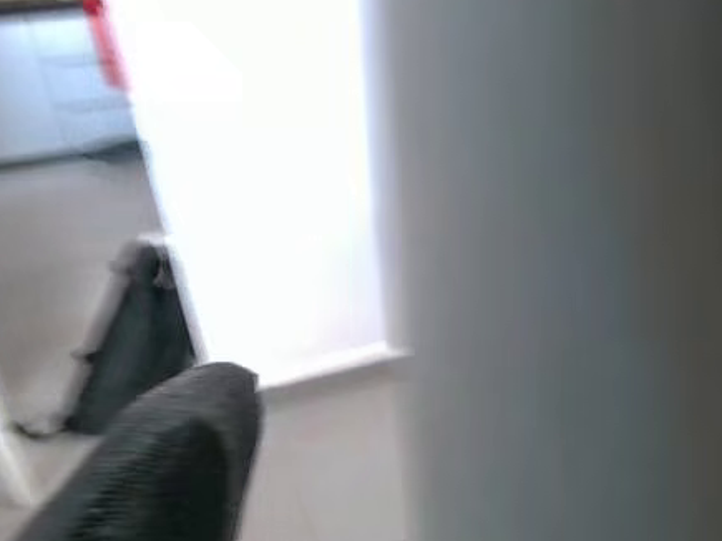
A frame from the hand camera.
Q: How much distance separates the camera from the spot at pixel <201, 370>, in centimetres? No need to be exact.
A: 10
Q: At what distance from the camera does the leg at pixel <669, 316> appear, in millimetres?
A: 97
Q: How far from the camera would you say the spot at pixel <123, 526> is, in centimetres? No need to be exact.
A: 7
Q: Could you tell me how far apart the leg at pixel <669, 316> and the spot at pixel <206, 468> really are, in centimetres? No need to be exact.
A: 7
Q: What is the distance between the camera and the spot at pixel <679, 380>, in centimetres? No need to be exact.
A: 10
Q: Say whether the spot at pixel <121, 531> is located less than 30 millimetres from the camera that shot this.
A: nope
